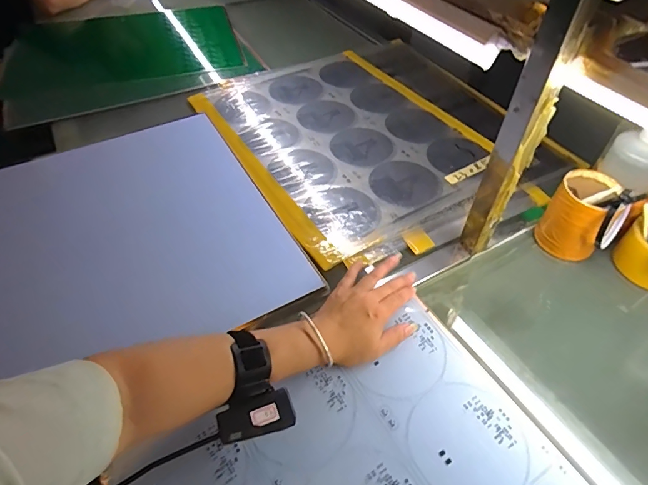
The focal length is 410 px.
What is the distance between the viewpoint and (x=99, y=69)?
102.5cm

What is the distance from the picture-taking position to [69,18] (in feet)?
3.306

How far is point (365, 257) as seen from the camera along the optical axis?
573 millimetres

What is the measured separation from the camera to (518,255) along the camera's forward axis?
590 mm

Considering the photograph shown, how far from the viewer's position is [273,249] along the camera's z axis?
2.788 ft

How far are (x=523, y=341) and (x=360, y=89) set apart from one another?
0.597 metres

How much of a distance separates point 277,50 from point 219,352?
112.4cm

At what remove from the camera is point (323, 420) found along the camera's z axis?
0.436 m

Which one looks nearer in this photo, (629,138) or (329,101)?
(629,138)

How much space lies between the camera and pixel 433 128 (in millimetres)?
778

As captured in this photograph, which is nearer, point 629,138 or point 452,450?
point 452,450

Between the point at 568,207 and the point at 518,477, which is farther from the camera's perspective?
the point at 568,207

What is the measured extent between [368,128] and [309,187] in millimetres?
201

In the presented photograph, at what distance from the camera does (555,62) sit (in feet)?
1.237

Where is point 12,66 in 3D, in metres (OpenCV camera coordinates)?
(-0.739, -0.418, 0.967)

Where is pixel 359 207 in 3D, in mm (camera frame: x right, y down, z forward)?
(56, -54, 637)

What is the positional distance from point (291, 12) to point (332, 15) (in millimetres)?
124

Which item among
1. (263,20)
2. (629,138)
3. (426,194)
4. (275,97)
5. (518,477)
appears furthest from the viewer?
(263,20)

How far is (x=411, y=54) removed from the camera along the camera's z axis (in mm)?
943

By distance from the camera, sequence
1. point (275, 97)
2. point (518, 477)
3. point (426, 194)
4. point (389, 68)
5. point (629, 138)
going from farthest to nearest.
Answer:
point (389, 68) > point (275, 97) > point (426, 194) > point (629, 138) > point (518, 477)

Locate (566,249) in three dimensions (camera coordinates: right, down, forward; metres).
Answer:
(0.339, 0.009, 0.569)

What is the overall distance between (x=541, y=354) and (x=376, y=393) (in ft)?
0.731

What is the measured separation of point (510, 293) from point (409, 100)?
0.457m
